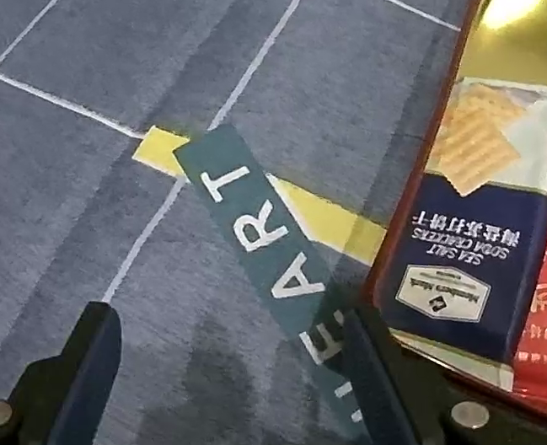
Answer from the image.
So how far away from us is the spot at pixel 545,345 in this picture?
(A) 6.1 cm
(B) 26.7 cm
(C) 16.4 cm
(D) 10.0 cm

C

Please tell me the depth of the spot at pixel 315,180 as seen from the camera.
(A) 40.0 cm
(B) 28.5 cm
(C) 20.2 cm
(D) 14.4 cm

C

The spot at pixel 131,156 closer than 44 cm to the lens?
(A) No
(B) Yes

B

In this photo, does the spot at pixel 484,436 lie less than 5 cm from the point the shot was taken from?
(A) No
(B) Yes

A

